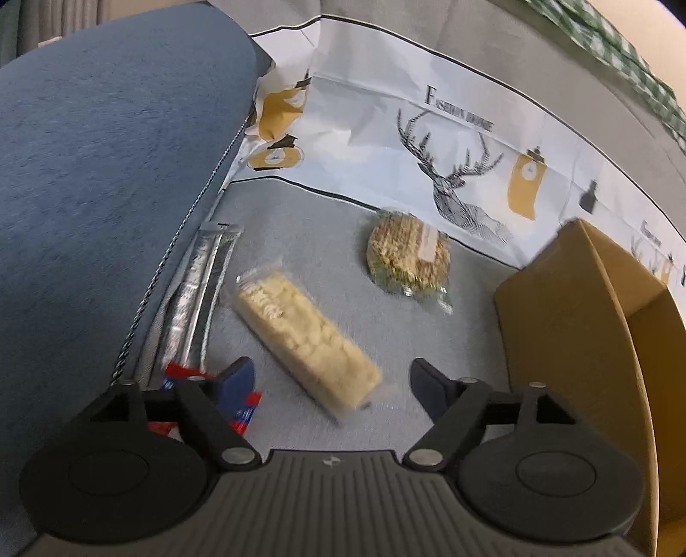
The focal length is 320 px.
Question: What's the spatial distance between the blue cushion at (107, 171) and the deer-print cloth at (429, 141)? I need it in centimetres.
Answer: 42.3

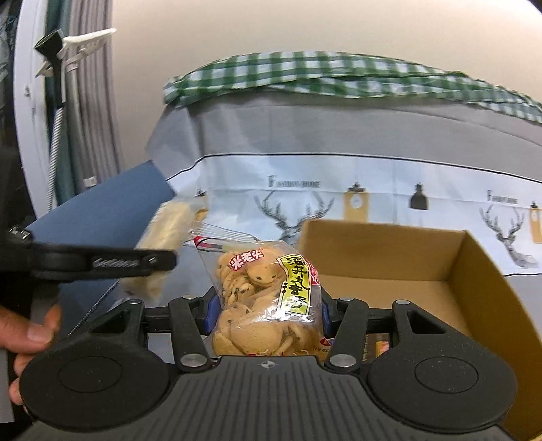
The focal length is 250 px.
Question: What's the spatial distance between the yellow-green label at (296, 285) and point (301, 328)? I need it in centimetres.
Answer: 2.1

